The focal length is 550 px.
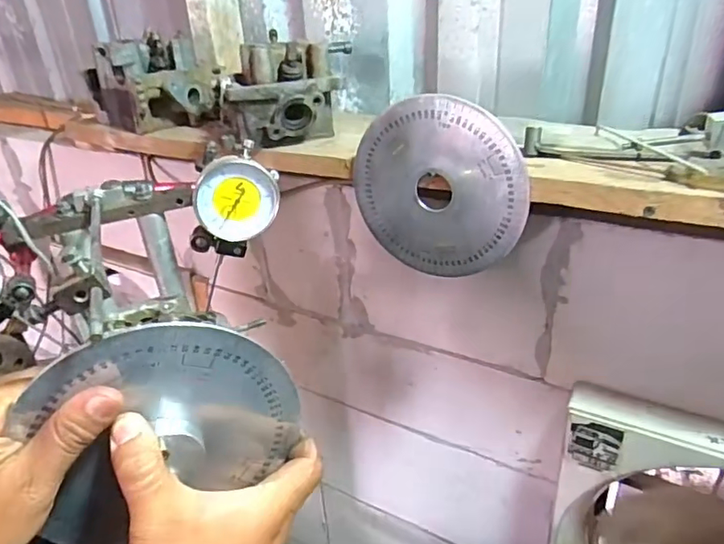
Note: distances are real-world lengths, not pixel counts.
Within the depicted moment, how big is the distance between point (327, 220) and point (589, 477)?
1.376 ft

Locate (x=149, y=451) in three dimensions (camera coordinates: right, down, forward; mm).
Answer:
(-112, 95, 288)

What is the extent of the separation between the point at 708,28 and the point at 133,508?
60.4cm

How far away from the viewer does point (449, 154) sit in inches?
18.37

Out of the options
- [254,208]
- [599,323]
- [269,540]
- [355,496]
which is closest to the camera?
[269,540]

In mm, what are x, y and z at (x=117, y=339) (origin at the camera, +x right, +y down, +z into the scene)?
(-126, 34, 280)

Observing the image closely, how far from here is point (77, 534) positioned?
0.321 metres

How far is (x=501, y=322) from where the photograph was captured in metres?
0.623

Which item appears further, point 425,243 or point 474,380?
point 474,380

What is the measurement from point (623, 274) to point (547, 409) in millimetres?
191

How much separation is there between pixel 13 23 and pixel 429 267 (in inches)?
42.44

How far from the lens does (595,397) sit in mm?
570

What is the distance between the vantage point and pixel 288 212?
725mm

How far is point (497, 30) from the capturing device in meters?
0.605

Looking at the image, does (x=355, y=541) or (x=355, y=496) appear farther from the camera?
(x=355, y=541)

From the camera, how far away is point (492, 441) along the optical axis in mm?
701

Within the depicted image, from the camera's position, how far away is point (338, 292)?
737 mm

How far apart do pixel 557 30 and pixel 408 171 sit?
25.4 cm

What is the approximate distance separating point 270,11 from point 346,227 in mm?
329

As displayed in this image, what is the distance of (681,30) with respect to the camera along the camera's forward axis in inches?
20.22

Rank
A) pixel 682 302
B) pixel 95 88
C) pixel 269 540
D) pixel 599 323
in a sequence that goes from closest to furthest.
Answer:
pixel 269 540
pixel 682 302
pixel 599 323
pixel 95 88

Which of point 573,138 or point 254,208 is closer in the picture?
point 254,208

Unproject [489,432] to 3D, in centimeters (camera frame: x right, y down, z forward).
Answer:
(16.4, 20.6, 70.1)
